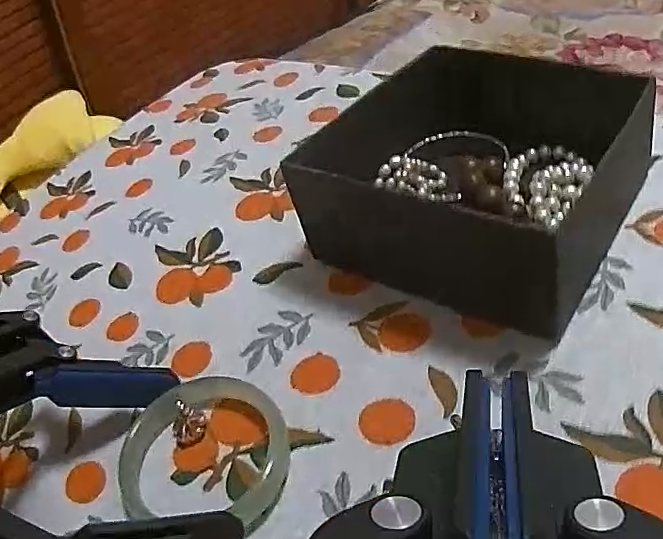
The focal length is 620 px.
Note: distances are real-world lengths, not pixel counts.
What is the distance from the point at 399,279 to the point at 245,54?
3.529ft

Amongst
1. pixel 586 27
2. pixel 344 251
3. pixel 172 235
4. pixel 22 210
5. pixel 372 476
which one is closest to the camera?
pixel 372 476

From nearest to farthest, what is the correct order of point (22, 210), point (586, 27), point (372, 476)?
point (372, 476) < point (22, 210) < point (586, 27)

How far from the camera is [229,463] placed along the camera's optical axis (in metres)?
0.226

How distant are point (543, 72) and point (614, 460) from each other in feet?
0.636

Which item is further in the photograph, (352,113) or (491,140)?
(491,140)

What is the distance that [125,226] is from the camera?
14.56 inches

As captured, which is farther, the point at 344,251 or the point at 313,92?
the point at 313,92

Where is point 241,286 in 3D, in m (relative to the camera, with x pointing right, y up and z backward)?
(-0.044, -0.008, -0.300)

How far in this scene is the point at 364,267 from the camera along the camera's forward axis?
0.275m

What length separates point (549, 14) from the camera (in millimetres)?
1220

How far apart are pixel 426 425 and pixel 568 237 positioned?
0.084 metres

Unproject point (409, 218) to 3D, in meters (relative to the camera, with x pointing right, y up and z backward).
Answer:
(0.029, 0.019, -0.230)

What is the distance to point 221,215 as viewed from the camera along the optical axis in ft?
1.147

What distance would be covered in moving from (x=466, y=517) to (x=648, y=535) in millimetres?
25

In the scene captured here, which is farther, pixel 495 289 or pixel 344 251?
pixel 344 251

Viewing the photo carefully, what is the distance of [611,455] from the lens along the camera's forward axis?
18.4 cm

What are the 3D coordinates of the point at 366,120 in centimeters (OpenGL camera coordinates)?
(1.6, 7.2, -29.6)

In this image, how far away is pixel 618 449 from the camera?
0.185 m

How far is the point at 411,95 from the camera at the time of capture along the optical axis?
31.7cm

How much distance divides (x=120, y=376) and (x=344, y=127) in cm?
15.1

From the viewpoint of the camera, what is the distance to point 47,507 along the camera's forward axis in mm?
228
